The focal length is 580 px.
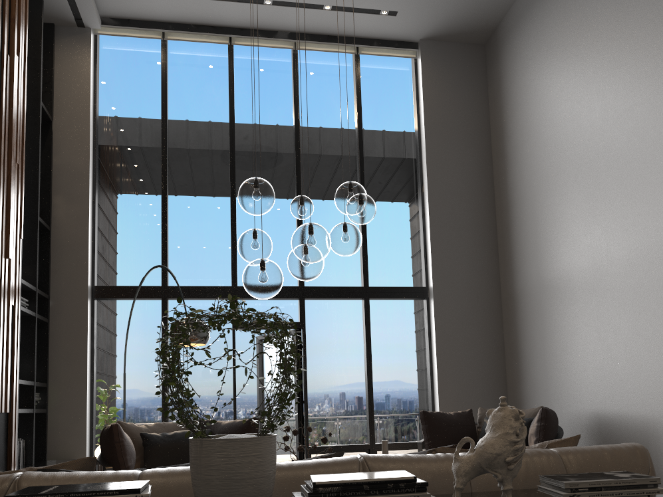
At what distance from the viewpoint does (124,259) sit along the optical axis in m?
7.36

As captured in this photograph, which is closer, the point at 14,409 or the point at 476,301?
the point at 14,409

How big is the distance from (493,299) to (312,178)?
292 centimetres

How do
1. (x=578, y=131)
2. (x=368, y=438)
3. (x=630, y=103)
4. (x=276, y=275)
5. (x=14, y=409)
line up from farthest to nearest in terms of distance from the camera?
(x=368, y=438) > (x=578, y=131) > (x=630, y=103) > (x=14, y=409) > (x=276, y=275)

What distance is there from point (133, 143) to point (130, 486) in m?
7.04

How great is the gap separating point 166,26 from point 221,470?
7781 millimetres

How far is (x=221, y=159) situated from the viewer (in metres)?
7.92

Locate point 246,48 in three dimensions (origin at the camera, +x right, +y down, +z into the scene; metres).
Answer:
(-1.15, -2.66, 8.40)

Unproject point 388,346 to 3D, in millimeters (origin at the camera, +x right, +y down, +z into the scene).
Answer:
(761, 1294, 7631)

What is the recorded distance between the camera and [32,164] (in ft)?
22.1

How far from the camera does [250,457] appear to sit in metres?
1.30

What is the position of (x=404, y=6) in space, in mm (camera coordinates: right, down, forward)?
(924, -3011, 7937)

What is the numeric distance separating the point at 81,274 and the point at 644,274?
5996 mm

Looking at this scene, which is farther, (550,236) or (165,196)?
(165,196)

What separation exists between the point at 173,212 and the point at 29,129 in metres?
1.80

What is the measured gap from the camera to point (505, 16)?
818 centimetres

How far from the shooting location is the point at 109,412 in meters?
6.82

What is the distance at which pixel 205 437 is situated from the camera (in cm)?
137

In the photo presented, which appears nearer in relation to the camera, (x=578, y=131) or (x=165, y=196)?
(x=578, y=131)

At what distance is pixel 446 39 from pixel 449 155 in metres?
1.65

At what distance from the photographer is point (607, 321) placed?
558cm

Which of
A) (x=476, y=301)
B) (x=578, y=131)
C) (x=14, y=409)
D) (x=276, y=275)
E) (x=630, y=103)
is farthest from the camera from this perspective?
(x=476, y=301)

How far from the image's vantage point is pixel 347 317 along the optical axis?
7639 mm
